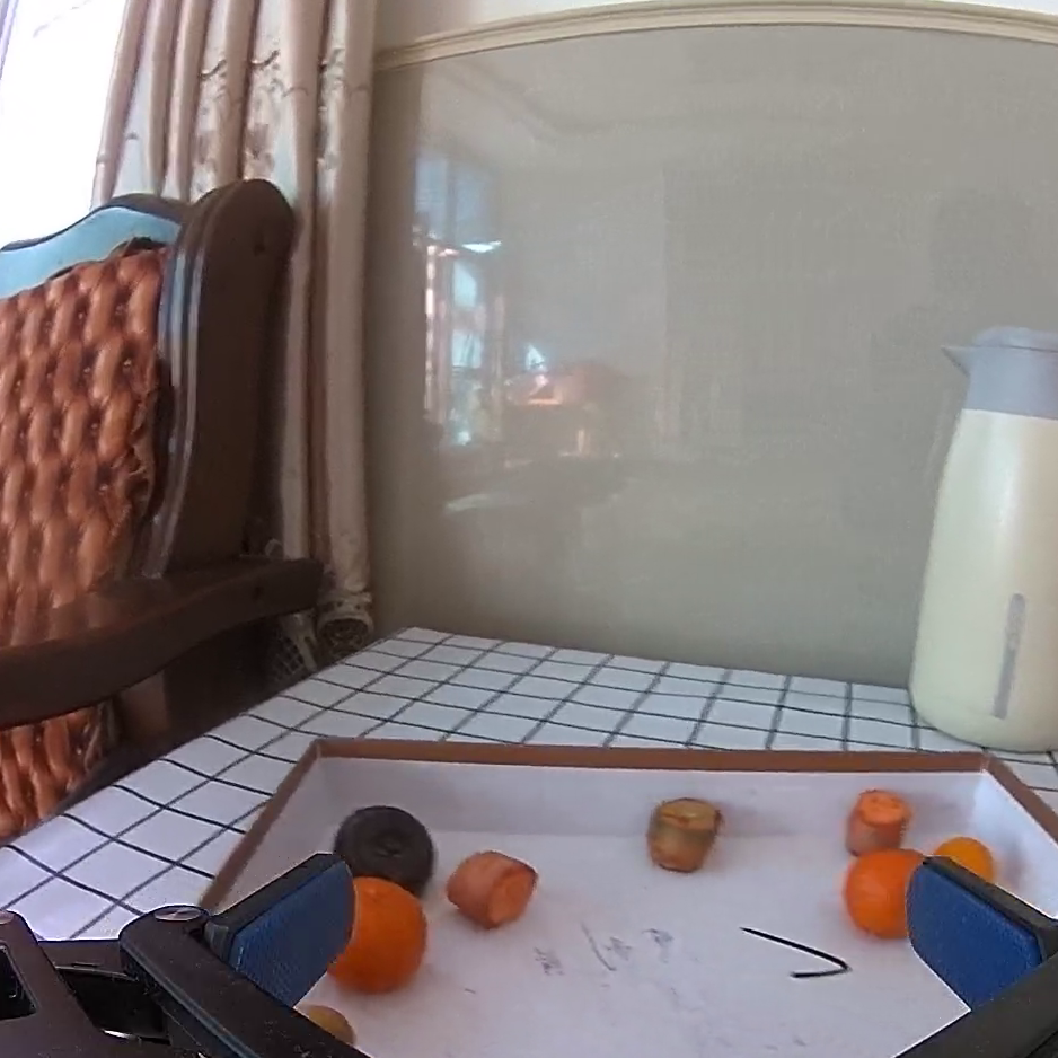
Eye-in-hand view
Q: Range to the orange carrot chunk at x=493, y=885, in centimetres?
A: 31.4
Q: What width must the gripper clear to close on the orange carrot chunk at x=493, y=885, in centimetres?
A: 3.1
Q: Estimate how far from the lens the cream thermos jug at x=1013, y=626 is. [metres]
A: 0.488
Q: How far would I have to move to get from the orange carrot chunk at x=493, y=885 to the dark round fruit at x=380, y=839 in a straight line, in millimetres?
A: 53
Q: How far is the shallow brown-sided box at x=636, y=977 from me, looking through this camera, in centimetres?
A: 29.7
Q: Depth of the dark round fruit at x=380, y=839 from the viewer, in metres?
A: 0.328
